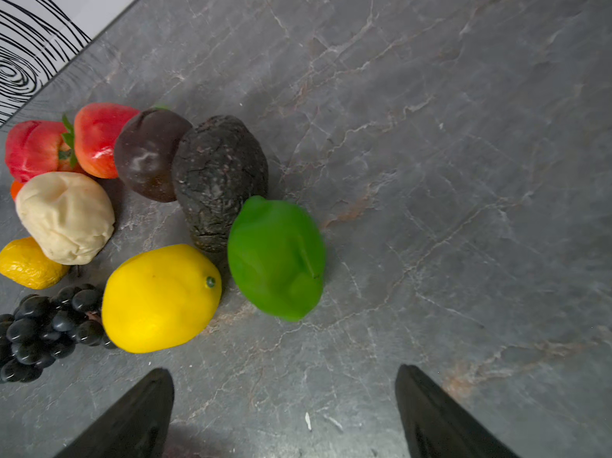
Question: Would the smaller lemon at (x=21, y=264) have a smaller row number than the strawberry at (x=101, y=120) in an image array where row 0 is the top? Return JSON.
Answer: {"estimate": "no"}

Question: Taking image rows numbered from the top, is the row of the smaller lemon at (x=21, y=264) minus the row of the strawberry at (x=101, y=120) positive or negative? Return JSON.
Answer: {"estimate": "positive"}

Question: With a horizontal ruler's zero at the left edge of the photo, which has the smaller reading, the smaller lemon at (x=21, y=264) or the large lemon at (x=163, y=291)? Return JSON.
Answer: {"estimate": "the smaller lemon"}

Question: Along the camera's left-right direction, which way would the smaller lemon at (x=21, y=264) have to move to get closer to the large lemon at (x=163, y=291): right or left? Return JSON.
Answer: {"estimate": "right"}

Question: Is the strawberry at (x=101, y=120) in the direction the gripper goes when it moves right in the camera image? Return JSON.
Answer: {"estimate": "no"}

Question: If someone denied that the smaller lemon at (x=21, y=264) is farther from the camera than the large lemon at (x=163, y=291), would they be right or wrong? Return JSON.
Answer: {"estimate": "wrong"}

